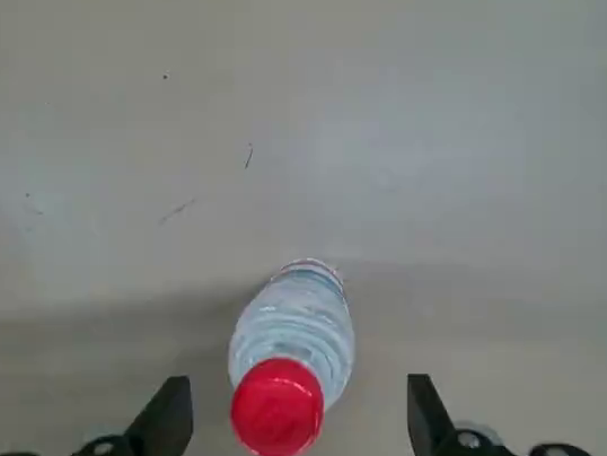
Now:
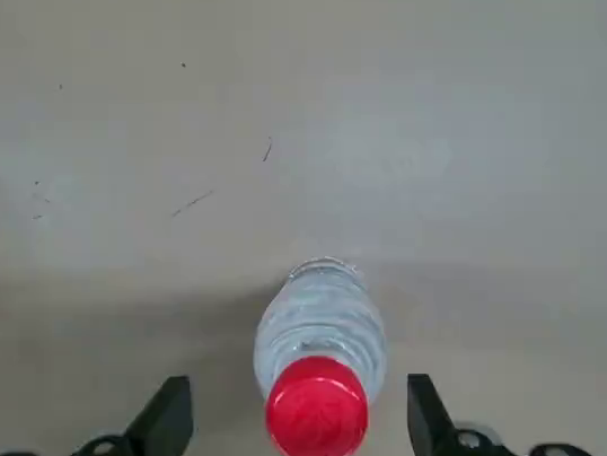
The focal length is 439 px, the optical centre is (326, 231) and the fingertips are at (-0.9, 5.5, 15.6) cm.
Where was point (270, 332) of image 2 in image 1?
[241, 335]
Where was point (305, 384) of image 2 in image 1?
[264, 385]
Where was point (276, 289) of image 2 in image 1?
[256, 292]
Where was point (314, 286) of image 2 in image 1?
[286, 290]
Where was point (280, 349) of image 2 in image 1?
[252, 351]
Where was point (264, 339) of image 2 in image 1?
[236, 341]
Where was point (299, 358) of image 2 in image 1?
[263, 360]
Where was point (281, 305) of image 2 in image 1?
[253, 309]
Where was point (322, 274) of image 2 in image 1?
[296, 278]
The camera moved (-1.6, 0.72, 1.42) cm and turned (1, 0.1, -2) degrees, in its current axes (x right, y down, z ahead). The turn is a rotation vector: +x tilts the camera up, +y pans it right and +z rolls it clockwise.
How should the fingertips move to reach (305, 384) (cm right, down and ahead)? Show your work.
In image 1: (264, 385)
Lens distortion: small
Without the rotation = (264, 385) rotated by (-1, -0.1, 2) degrees = (257, 391)
Disparity in x = 257 - 305 = -48 px
Pixels from centre = 257 - 326 = -69 px
Depth = (focal length · move right - pixels from centre · move ahead) / disparity = (439 · (-1.6) - (-69) · 1.42) / (-48) = (-702.4 - (-97.98)) / (-48) = -604.42 / (-48) = 12.6 cm
Right of the camera = (x - centre x) · depth / focal length = (305 - 326) · 12.6 / 439 = -0.6 cm
Down from the camera = (y - centre y) · depth / focal length = (384 - 231) · 12.6 / 439 = 4.4 cm
From the fingertips = (right, down, depth) - fingertips = (-0.6, 4.4, 12.6) - (-0.9, 5.5, 15.6) = (0.3, -1.1, -3.0) cm
Between the fingers? maybe
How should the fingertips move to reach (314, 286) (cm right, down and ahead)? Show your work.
In image 1: (286, 290)
Lens distortion: small
Without the rotation = (286, 290) rotated by (-1, -0.1, 2) degrees = (283, 296)
Disparity in x = 283 - 314 = -31 px
Pixels from centre = 283 - 326 = -43 px
Depth = (focal length · move right - pixels from centre · move ahead) / disparity = (439 · (-1.6) - (-43) · 1.42) / (-31) = (-702.4 - (-61.06)) / (-31) = -641.34 / (-31) = 20.7 cm
Right of the camera = (x - centre x) · depth / focal length = (314 - 326) · 20.7 / 439 = -0.6 cm
Down from the camera = (y - centre y) · depth / focal length = (286 - 231) · 20.7 / 439 = 2.6 cm
From the fingertips = (right, down, depth) - fingertips = (-0.6, 2.6, 20.7) - (-0.9, 5.5, 15.6) = (0.3, -2.9, 5.1) cm
Between the fingers? no
